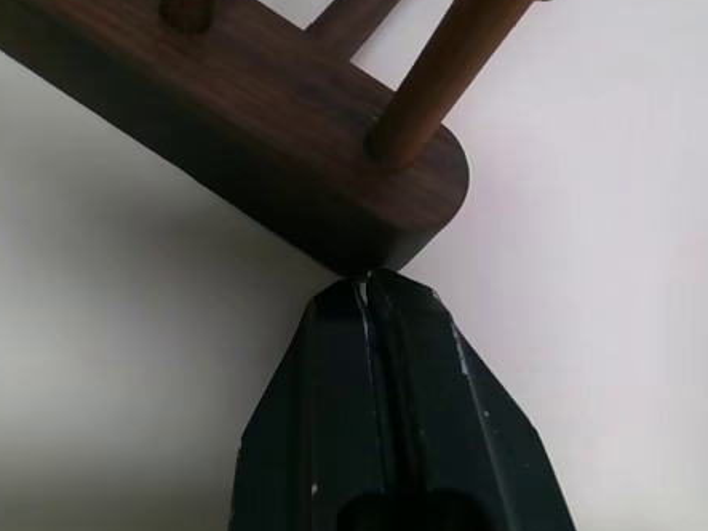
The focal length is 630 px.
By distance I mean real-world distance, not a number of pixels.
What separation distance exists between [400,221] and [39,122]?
0.213 ft

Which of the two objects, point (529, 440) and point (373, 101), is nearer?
point (529, 440)

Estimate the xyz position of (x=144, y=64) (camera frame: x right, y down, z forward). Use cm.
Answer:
(-3.0, -2.8, 8.7)

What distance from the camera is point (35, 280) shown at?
0.309ft

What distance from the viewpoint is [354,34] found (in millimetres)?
106

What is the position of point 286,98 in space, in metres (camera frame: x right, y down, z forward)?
(-0.010, -0.024, 0.091)

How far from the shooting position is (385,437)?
0.07 metres

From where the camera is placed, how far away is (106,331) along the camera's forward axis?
94 millimetres

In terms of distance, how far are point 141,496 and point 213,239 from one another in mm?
42

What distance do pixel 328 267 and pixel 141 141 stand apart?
0.126ft

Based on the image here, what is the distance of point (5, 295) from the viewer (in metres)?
0.09

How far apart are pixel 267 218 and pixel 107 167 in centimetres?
2.9

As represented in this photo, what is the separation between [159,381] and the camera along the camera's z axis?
0.308 ft

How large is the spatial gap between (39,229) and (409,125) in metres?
0.06

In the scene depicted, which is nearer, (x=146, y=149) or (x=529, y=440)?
(x=529, y=440)

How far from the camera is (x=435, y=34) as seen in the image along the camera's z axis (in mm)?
76

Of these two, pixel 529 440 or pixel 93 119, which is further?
pixel 93 119

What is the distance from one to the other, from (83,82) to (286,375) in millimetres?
60

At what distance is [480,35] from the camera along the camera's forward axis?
7.1 cm

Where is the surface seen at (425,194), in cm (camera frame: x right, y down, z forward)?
(1.0, -1.0, 9.2)

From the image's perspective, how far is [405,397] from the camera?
0.214 feet
